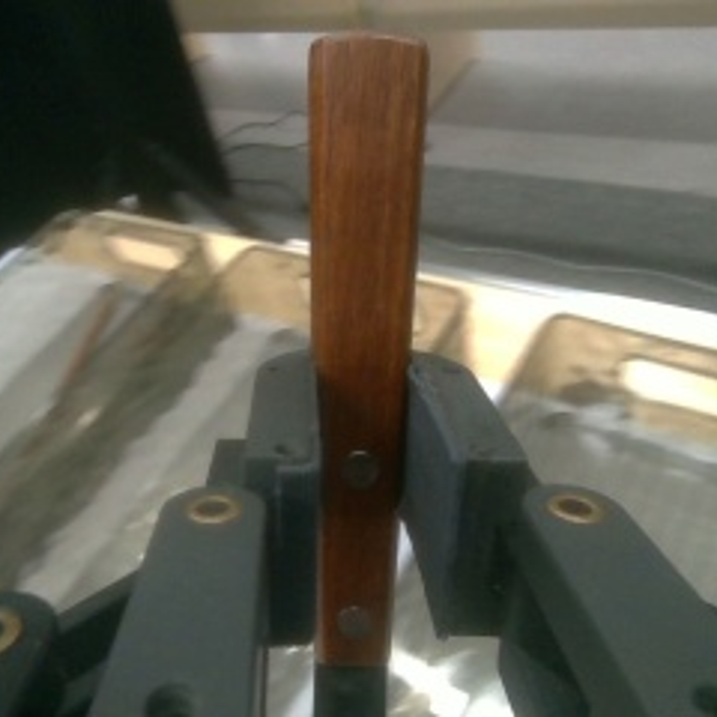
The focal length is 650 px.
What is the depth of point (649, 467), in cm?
32.6
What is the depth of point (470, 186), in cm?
167.4
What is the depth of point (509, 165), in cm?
169.2
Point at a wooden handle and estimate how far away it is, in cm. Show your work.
Pixel: (368, 70)
Endpoints: (315, 351), (407, 351)
Apparent size = 407 - 315 = 92 px
Real size ≈ 1.2 cm
Distance = focal length × real size / apparent size = 650 × 1.2 / 92 = 8.5 cm
